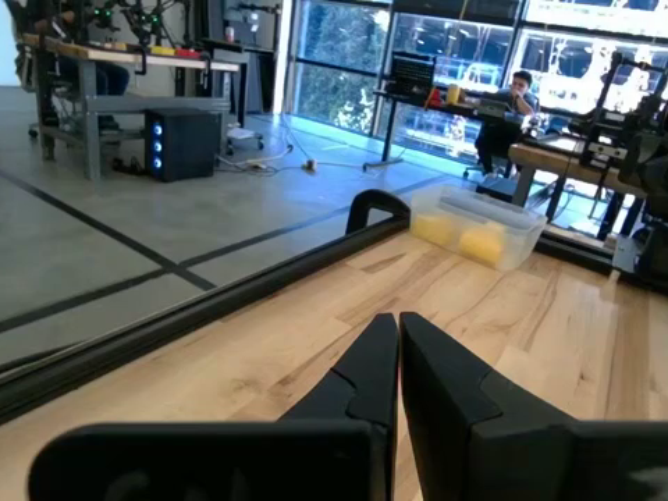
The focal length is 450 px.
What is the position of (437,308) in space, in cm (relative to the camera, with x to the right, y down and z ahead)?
(11.7, 6.5, 50.3)

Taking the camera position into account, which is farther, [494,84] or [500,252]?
[494,84]

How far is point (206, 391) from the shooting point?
1.096 ft

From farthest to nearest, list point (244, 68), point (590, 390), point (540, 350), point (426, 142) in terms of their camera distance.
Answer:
point (426, 142) > point (244, 68) > point (540, 350) > point (590, 390)

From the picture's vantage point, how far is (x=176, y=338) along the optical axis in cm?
38.5

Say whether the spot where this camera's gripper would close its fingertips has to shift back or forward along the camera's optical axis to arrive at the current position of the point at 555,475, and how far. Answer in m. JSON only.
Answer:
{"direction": "back", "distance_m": 0.072}

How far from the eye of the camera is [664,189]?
1.516ft

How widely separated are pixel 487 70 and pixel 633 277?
13.689 ft

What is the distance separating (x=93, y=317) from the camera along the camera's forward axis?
1.750m

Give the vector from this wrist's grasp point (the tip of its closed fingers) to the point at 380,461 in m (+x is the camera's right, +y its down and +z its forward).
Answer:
(-0.011, -0.001, -0.069)

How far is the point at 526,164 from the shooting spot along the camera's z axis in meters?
1.938

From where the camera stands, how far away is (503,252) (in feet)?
2.040

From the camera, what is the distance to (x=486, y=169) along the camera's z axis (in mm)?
3684

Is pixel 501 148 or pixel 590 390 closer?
pixel 590 390

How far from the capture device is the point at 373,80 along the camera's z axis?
16.112ft

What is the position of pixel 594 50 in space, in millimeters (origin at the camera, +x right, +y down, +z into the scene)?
(2248, -1722, 3767)

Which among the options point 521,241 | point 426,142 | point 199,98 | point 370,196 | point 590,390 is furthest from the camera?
point 426,142

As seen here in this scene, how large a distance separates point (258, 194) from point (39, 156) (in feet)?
5.351

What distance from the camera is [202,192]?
3.216m

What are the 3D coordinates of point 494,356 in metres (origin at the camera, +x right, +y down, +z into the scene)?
(0.156, 0.104, 0.430)

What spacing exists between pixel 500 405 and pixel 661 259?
2.395 ft

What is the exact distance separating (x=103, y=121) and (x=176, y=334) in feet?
11.249

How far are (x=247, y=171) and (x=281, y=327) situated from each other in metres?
3.549

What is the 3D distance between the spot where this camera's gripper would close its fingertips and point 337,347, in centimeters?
30.7

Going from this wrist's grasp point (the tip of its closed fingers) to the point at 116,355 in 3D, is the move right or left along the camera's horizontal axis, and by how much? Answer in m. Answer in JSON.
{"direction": "left", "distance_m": 0.179}

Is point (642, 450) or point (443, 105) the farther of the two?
point (443, 105)

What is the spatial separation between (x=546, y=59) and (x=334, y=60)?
224.6 centimetres
